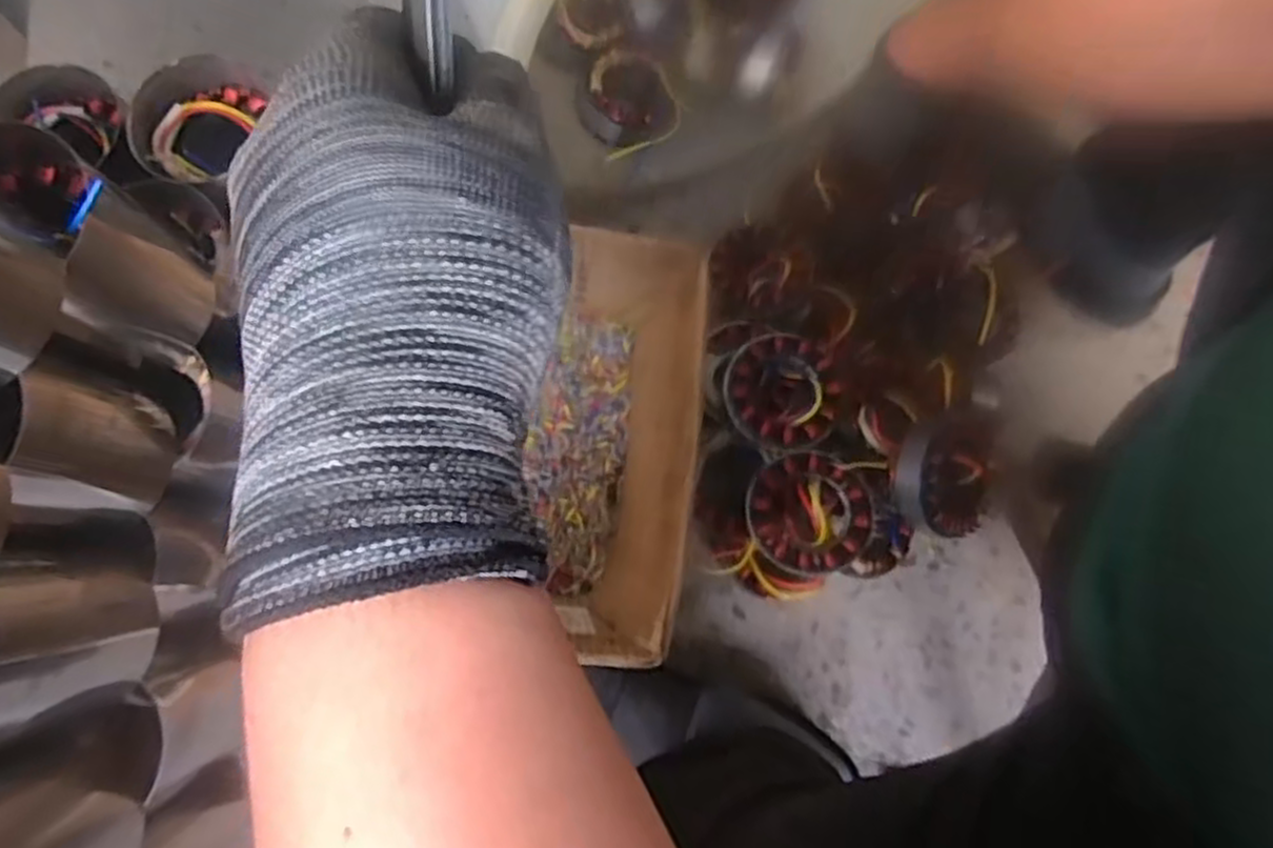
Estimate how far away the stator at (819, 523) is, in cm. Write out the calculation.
Endpoints: (745, 515), (877, 515)
True span ≈ 9.9 cm
Apparent span = 877 - 745 = 132 px
Focal length ≈ 780 px
Depth = focal length × true span / apparent span = 780 × 9.9 / 132 = 58.5 cm
